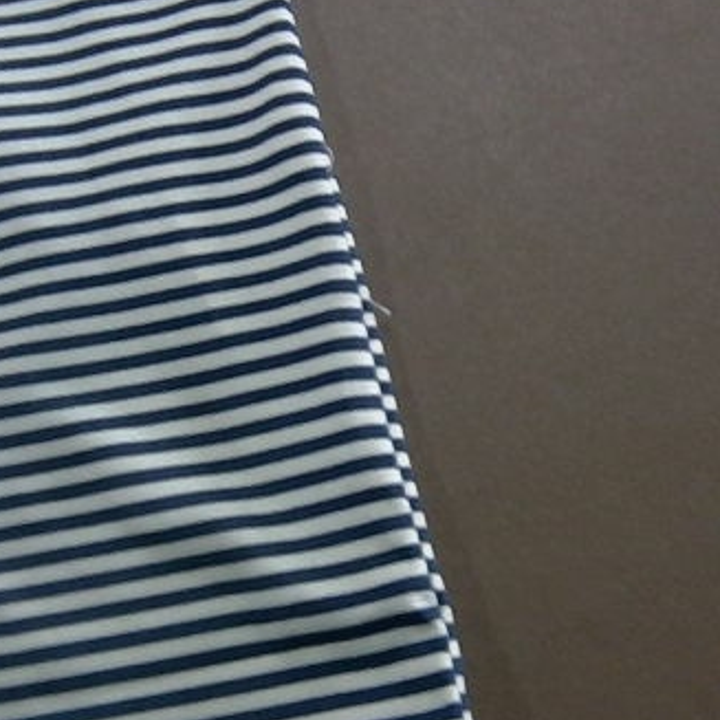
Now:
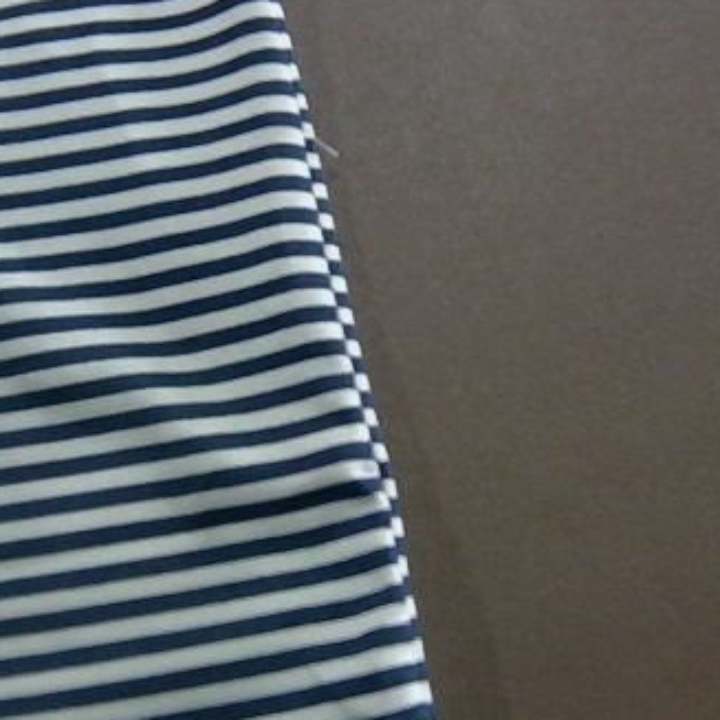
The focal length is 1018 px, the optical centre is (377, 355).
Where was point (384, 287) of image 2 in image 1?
[435, 430]
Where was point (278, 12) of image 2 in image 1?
[333, 187]
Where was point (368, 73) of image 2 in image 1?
[414, 233]
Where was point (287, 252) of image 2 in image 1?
[350, 406]
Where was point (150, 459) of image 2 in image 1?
[239, 591]
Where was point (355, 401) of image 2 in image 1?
[414, 538]
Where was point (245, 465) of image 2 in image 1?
[321, 597]
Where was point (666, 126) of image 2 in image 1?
[681, 271]
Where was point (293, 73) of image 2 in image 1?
[349, 241]
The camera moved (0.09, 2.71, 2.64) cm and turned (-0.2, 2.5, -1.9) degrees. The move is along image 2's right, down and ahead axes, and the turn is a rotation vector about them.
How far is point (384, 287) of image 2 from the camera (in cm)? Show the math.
Same point in image 1: (435, 430)
Lens distortion: small
Corrected for the turn = (435, 430) rotated by (0.2, -2.5, 1.9) degrees = (388, 427)
Shift in y = 427 - 287 = 140 px
Pixels from centre = 427 - 355 = 72 px
Depth = (focal length × move down - pixels from centre × move ahead) / shift = (1018 × 2.71 - 72 × 2.64) / 140 = (2758.78 - 190.08) / 140 = 2568.7 / 140 = 18.3 cm
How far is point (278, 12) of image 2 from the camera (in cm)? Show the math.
Same point in image 1: (333, 187)
Lens distortion: small
Corrected for the turn = (333, 187) rotated by (0.2, -2.5, 1.9) degrees = (294, 181)
Shift in y = 181 - 12 = 169 px
Pixels from centre = 181 - 355 = -174 px
Depth = (focal length × move down - pixels from centre × move ahead) / shift = (1018 × 2.71 - (-174) × 2.64) / 169 = (2758.78 - (-459.36)) / 169 = 3218.14 / 169 = 19.0 cm
